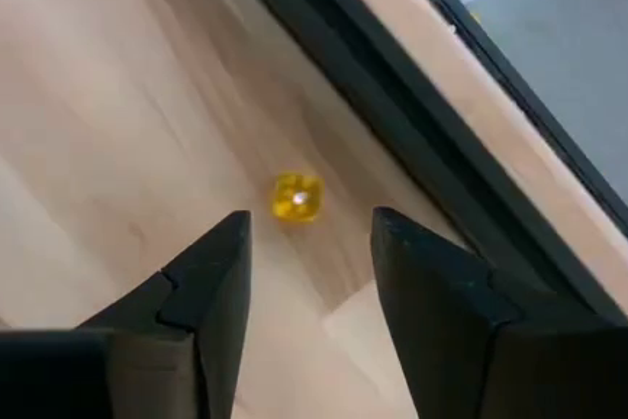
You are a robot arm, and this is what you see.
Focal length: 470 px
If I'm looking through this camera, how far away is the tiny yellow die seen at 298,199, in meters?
0.147m
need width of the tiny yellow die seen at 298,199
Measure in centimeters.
1.6cm
